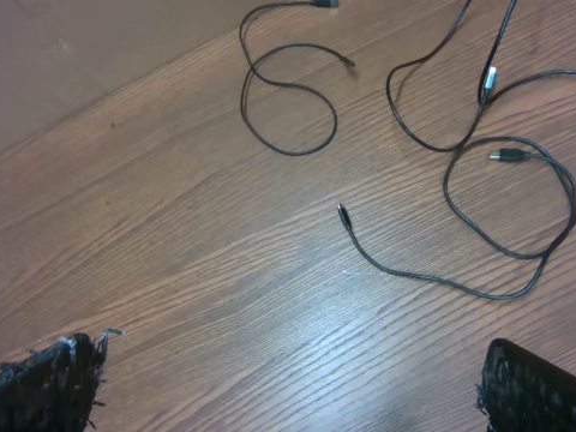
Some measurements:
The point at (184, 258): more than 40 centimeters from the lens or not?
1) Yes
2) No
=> 1
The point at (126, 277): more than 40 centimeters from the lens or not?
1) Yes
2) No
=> 1
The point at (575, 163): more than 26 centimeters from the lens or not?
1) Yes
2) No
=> 1
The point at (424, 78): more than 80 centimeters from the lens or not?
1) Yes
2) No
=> 2
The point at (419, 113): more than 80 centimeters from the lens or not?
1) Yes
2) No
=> 2
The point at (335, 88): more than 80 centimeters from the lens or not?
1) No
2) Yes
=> 1
